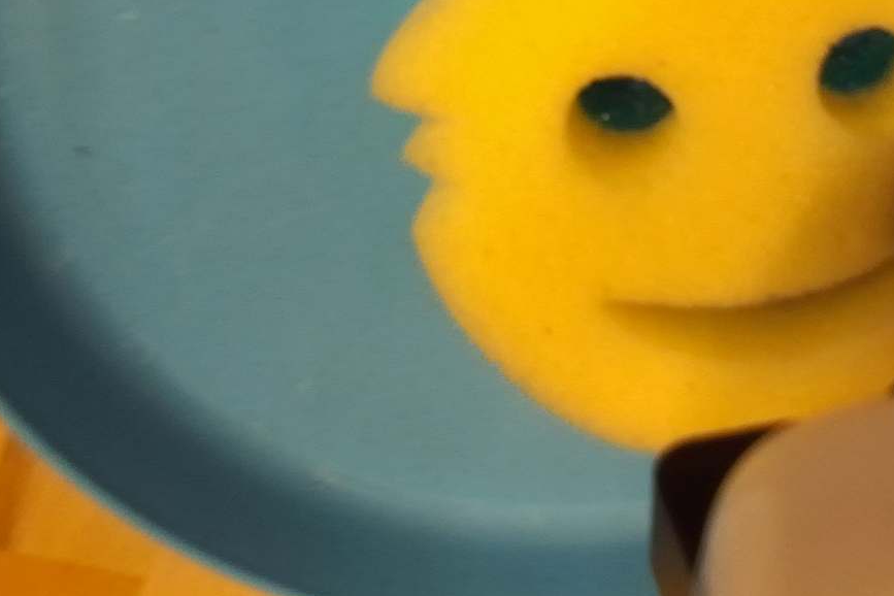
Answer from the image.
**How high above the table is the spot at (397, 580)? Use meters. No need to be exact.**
0.02 metres.

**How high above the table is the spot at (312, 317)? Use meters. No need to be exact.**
0.00 metres.

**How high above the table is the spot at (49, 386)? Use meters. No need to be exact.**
0.02 metres.

